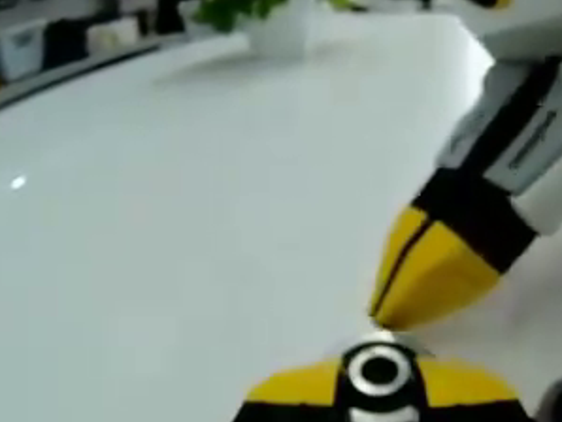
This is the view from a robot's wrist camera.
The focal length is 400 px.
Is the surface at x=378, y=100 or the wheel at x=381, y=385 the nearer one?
The wheel at x=381, y=385 is the nearer one.
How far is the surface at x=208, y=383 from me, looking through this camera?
Around 6.0 in.
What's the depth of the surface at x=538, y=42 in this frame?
It's about 4.7 in away.
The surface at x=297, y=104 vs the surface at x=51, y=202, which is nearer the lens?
The surface at x=51, y=202, I think.
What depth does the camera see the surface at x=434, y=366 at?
I'd estimate 3.9 in.
